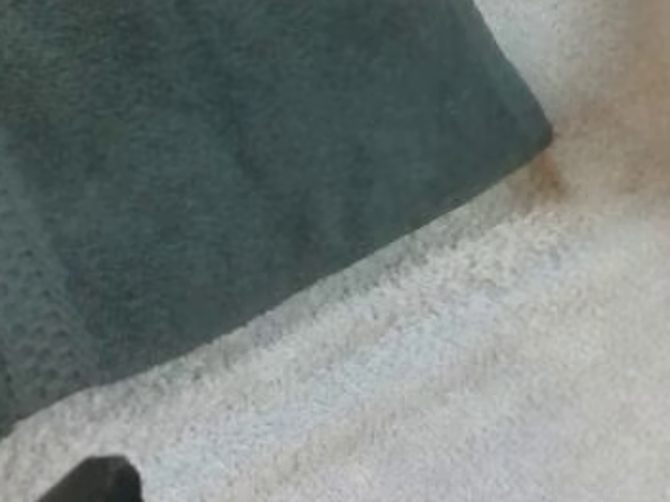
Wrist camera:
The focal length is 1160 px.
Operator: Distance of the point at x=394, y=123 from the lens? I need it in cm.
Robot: Approximately 45.0 cm.
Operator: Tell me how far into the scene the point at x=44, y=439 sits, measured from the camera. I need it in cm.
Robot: Approximately 33.3 cm.
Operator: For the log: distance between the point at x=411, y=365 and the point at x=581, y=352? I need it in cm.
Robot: Approximately 9.5 cm.
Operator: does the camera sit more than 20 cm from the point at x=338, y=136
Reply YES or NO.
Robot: YES.
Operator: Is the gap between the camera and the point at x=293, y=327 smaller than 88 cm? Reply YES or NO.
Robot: YES.
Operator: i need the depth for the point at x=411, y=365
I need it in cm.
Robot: Approximately 42.1 cm.
